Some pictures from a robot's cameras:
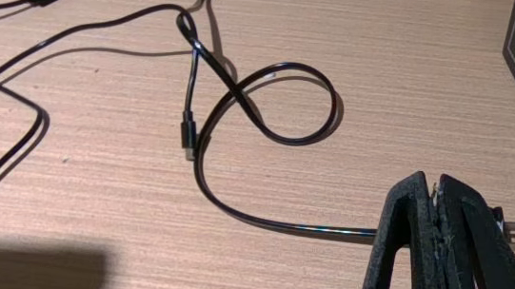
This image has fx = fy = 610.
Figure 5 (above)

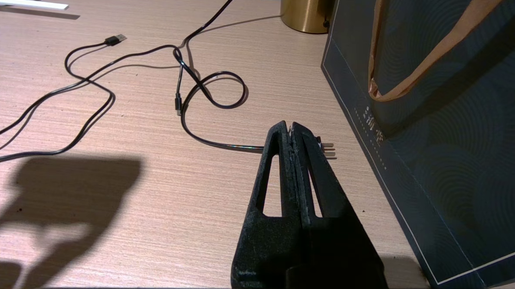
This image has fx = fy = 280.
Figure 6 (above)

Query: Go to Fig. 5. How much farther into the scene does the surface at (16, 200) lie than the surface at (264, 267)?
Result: 2.1 inches
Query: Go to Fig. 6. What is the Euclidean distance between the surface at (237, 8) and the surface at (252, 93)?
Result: 9.8 inches
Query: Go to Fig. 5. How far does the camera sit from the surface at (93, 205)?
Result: 14.9 inches
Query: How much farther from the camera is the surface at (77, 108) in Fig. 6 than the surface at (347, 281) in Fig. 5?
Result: 2.8 inches
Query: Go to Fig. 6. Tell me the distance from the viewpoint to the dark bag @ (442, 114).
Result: 8.4 inches
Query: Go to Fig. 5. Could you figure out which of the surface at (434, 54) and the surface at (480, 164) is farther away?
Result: the surface at (434, 54)
